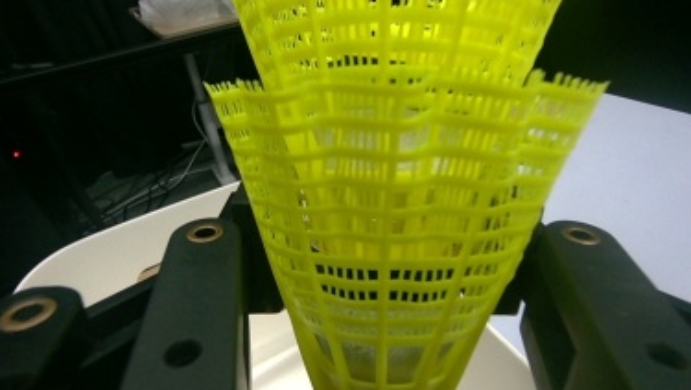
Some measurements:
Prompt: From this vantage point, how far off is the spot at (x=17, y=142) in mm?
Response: Around 1088mm

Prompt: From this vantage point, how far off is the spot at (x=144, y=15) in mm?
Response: Around 1132mm

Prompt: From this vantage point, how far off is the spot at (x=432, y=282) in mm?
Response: Around 70mm

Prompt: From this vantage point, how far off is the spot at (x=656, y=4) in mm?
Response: Around 789mm

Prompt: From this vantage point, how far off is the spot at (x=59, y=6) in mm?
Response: Around 1430mm

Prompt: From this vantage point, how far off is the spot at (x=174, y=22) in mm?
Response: Around 1093mm

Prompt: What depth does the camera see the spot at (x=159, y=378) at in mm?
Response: Around 49mm

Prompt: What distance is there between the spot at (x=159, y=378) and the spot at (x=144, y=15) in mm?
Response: Around 1334mm

